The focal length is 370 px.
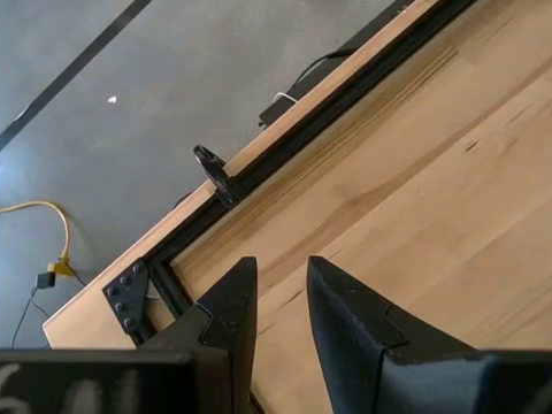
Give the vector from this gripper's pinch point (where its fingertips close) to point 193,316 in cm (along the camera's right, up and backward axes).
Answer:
(-1.8, 0.0, 4.2)

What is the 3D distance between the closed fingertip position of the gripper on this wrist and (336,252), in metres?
0.27

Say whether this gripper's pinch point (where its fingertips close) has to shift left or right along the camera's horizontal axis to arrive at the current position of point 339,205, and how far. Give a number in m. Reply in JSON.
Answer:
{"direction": "right", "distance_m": 0.061}

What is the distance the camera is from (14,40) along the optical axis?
1.79 metres

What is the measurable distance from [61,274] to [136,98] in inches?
31.07

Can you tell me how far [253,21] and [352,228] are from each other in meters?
1.32

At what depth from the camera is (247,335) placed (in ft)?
0.24

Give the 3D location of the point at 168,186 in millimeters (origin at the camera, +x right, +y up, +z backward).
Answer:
(-418, 78, -1419)

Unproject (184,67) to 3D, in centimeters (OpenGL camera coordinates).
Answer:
(-37.5, 57.0, -149.9)

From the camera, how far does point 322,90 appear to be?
1.305ft

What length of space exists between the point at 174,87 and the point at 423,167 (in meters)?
1.33

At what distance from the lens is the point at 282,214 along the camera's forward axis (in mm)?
397

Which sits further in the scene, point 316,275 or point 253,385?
point 253,385

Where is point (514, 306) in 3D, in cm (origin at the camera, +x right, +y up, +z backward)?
(20.6, -8.6, -33.2)

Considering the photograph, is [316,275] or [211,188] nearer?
[316,275]

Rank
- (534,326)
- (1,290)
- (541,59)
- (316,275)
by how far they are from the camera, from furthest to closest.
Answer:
(1,290), (541,59), (534,326), (316,275)

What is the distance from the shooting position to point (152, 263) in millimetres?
404

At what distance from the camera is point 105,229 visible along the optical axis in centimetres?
146.0

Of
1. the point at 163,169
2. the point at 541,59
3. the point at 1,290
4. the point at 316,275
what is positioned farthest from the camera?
the point at 1,290

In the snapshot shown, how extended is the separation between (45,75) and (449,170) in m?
1.93

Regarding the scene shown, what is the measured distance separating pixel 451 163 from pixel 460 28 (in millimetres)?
140

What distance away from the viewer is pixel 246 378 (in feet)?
0.25

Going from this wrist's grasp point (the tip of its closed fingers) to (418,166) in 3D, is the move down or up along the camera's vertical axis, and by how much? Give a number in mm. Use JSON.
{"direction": "up", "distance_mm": 60}

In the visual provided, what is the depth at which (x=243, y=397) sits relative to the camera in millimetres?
72

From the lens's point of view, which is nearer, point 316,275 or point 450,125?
point 316,275

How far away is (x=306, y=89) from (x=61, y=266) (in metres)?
1.20

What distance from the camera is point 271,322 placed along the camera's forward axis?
0.38 meters
